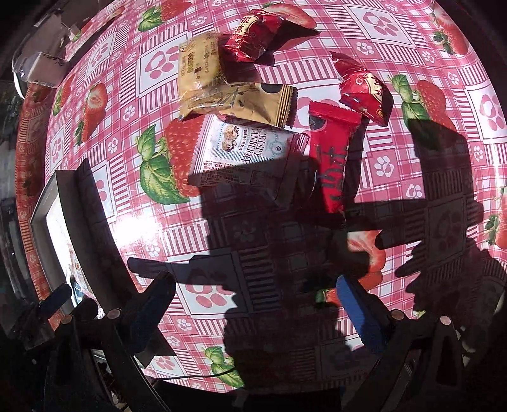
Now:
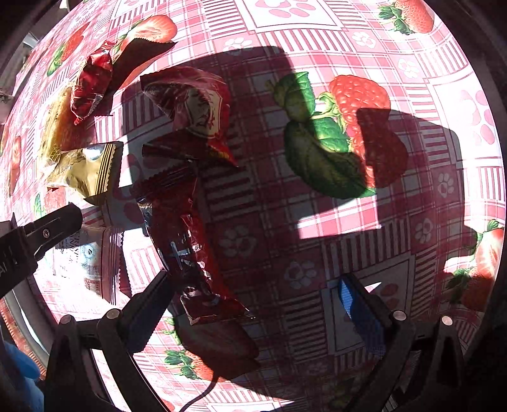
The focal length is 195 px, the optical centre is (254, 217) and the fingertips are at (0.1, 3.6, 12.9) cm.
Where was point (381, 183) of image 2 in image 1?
[446, 145]
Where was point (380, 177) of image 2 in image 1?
[445, 141]
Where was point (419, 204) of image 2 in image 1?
[465, 162]
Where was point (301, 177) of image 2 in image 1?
[411, 133]
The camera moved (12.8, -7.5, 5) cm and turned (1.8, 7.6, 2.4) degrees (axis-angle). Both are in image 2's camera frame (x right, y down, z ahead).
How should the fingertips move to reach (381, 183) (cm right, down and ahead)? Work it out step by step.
Same point in image 1: (446, 145)
Lens distortion: too large to triangulate
Depth by eye: about 12.3 cm
Right of the camera: about 9.5 cm
Down from the camera: about -2.6 cm
Offset = (right, down, depth) - fingertips = (9.5, -2.6, 12.3) - (0.1, 3.6, 12.9) = (9.4, -6.2, -0.6) cm
If I closed now, would that point be between the fingertips? no
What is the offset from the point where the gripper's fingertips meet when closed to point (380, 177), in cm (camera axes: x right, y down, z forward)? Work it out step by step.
Same point in image 1: (445, 141)
Lens distortion: too large to triangulate
Depth by eye: about 12.3 cm
Right of the camera: about 9.5 cm
Down from the camera: about -3.1 cm
Offset = (right, down, depth) - fingertips = (9.5, -3.1, 12.3) - (0.1, 3.6, 12.9) = (9.4, -6.7, -0.6) cm
If I closed now, would that point be between the fingertips? no
